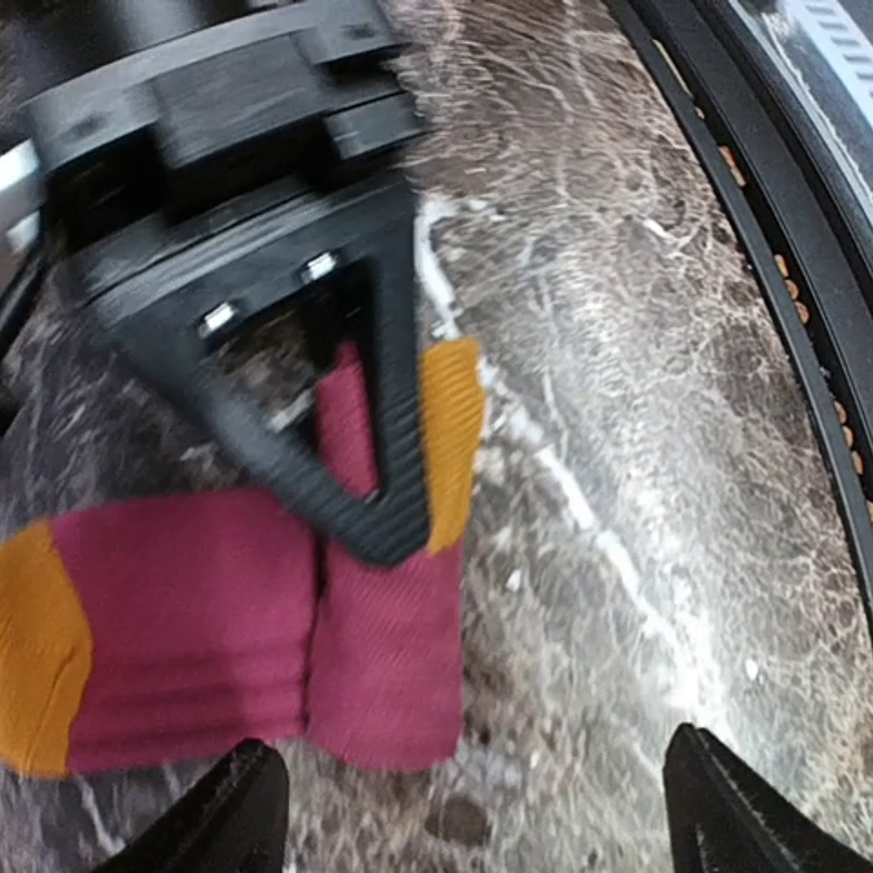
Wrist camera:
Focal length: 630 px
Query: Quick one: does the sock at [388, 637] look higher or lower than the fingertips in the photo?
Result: In the photo, the sock at [388, 637] appears higher than the fingertips.
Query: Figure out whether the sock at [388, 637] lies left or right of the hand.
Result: Left, as far as I can tell.
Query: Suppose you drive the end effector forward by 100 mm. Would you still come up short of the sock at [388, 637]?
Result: no
